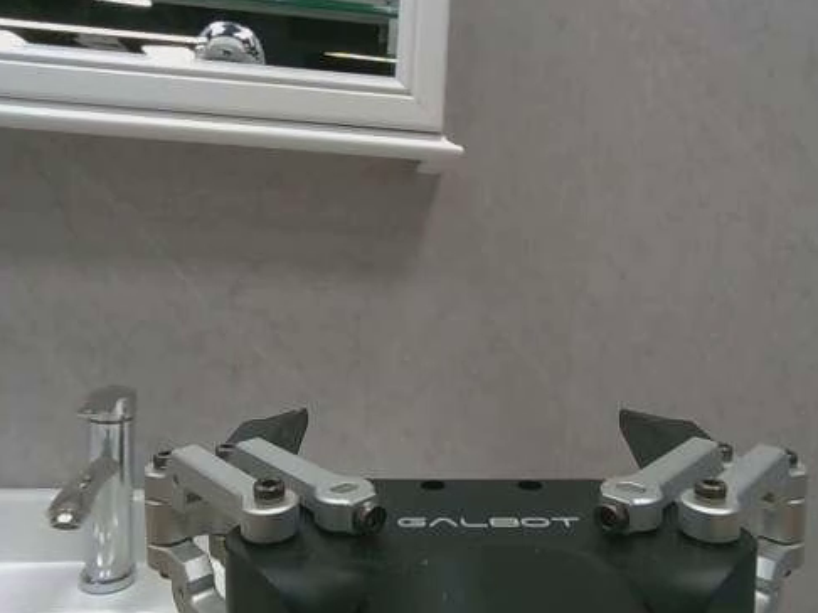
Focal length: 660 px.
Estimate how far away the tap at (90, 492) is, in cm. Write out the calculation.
True span: about 19.5 cm
Edges: (90, 591), (92, 393)
Apparent span = sqrt((92 - 90)^2 + (591 - 393)^2) = 198 px
Depth = focal length * true span / apparent span = 660 * 19.5 / 198 = 65.0 cm
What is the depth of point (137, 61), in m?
0.598
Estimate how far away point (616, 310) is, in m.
0.789
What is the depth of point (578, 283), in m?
0.782
